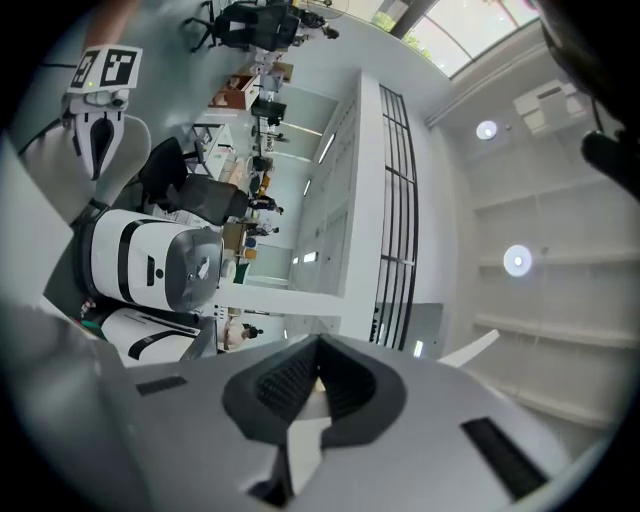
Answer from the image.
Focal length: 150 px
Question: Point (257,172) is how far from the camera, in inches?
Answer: approximately 229.3 in

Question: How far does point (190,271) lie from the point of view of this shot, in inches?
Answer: approximately 27.0 in

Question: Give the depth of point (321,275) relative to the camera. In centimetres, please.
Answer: approximately 326.2 cm

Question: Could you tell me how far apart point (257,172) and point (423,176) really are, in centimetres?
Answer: approximately 623.0 cm

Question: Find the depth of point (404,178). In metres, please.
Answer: approximately 2.375 m

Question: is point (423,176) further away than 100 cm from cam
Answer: yes

